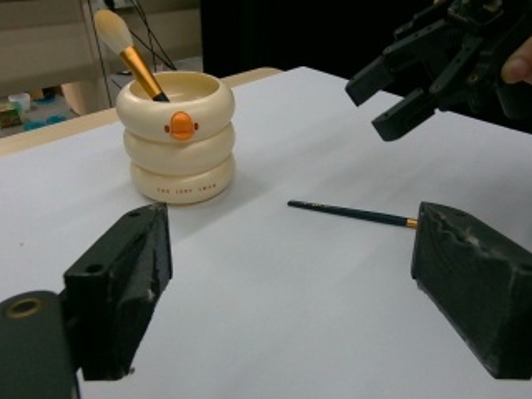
right or left: to end up in the horizontal centre of the frame, which way does the brush at (110,27) move?

right

If the fingers spread to 0.06 metres, is the cup at (180,130) too wide for them? True or false?

true

How must the cup at (180,130) translate in the camera frame (left/right, up/down, forward/back) to arrive where the brush at (110,27) is? [m]

0.065 left, 0.092 up and 0.020 forward

